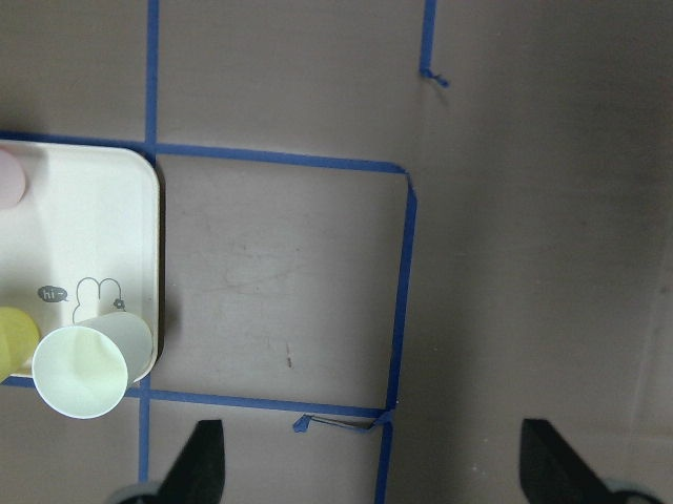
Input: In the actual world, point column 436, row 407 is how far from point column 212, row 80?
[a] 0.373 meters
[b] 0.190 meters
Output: a
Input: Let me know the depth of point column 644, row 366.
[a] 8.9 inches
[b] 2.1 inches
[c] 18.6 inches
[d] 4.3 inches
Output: c
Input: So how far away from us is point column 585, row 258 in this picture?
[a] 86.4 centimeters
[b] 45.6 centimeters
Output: b
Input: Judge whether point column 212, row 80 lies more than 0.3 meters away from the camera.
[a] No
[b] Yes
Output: b
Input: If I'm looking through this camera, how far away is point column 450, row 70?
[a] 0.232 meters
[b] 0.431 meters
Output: b
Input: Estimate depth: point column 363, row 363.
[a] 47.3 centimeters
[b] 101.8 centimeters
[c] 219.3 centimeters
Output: a
